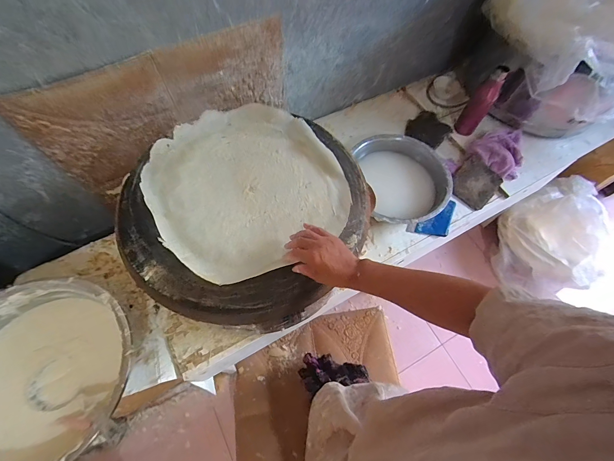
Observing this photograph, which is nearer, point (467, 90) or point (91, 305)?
point (91, 305)

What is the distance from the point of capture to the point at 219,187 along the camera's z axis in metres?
0.68

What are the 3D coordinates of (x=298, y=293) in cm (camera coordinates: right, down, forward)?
(-1.6, 12.2, 58.5)

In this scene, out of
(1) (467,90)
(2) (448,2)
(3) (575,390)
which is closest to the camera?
(3) (575,390)

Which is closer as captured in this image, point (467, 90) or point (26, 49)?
point (26, 49)

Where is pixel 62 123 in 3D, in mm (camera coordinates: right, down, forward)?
(-588, -258, 737)

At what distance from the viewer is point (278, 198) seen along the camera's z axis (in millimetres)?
673

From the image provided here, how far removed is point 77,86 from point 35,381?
26.66 inches

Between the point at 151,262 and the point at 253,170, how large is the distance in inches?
11.54

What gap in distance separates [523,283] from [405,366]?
0.66m

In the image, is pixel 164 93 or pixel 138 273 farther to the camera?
pixel 164 93

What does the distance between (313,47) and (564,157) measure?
3.221ft

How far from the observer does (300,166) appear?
722 mm

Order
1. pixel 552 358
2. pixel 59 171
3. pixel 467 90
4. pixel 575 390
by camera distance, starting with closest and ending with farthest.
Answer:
pixel 575 390 → pixel 552 358 → pixel 59 171 → pixel 467 90

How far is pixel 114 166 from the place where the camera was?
90.9 cm

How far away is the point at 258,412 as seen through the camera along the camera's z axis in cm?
122.5

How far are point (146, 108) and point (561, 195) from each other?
1713mm

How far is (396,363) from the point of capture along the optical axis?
4.251ft

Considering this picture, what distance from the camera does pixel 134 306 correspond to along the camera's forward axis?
859 millimetres

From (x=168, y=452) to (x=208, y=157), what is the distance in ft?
3.84

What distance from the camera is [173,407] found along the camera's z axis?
4.013ft

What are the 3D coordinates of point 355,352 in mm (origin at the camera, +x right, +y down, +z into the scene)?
(216, 540, 1325)

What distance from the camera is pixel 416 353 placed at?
1.26 metres
